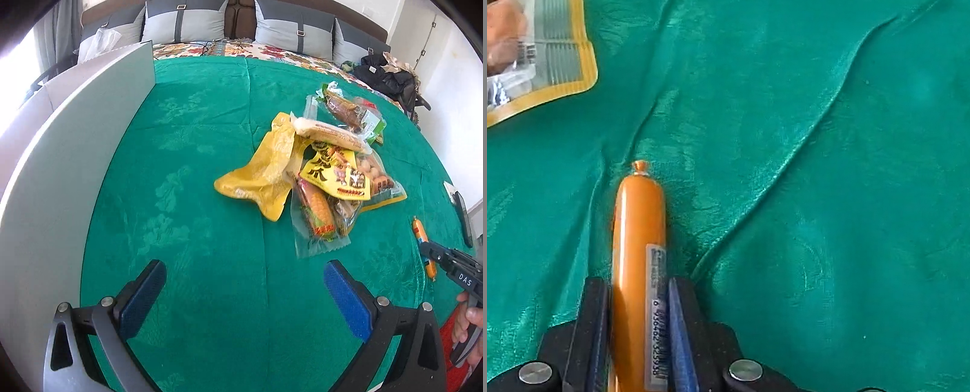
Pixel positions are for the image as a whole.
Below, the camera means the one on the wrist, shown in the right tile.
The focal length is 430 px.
Q1. closer one? the spot at <858, 84> / the spot at <629, 279>
A1. the spot at <629, 279>

Q2. For this photo, is the orange sausage stick at <638, 248> or the spot at <949, 69> closer to the camera?
A2. the orange sausage stick at <638, 248>

Q3. Pick the farther one: the spot at <652, 173> or the spot at <952, 351>.
A3. the spot at <652, 173>

